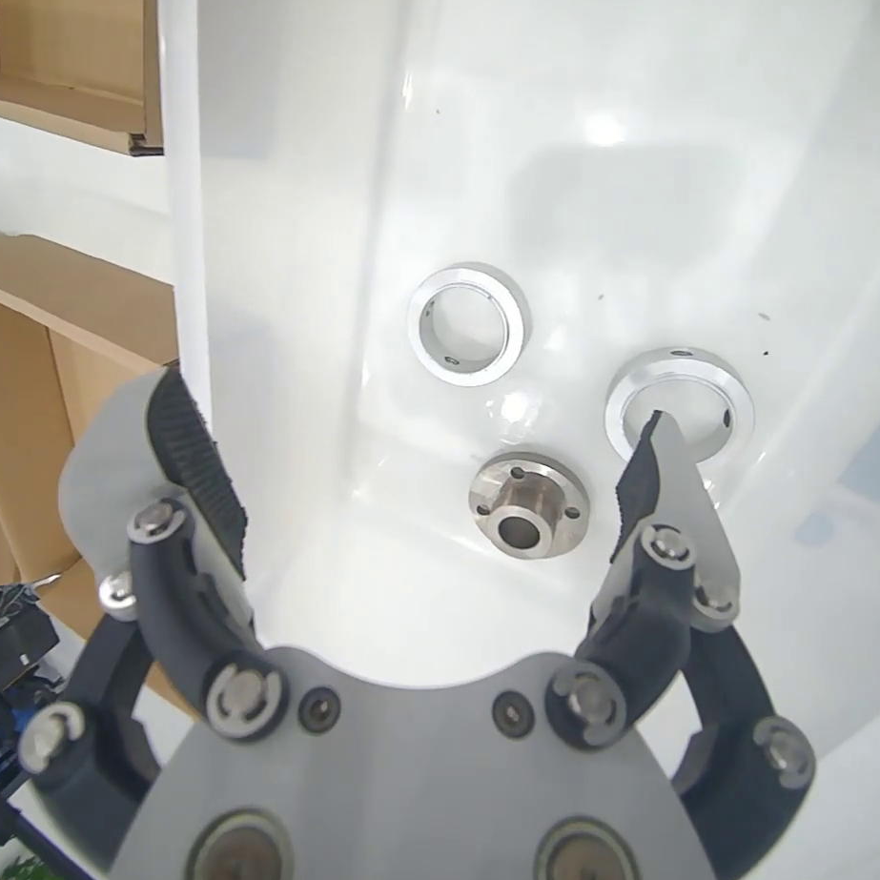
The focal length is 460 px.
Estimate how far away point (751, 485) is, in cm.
17.4
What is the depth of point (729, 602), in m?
0.077
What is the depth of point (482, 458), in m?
0.219
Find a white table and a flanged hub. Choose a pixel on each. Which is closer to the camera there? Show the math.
White table: at (678, 121), depth: about 14.0 cm
Flanged hub: at (525, 513), depth: about 19.2 cm
Depths: 14.0 < 19.2
Closer to the camera: white table
